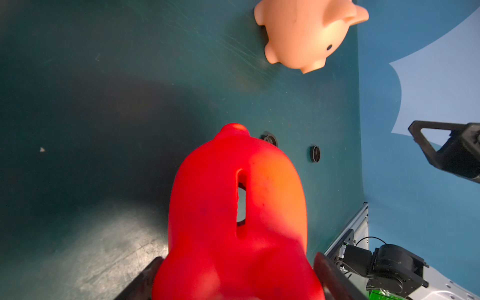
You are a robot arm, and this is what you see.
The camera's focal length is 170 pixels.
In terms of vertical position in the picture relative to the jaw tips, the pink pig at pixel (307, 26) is further up.
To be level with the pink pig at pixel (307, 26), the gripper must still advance 17 centimeters.
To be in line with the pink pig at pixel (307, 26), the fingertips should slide 8 centimeters right.
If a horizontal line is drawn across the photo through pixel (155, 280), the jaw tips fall above it.
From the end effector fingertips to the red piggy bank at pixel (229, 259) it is 2 centimeters.
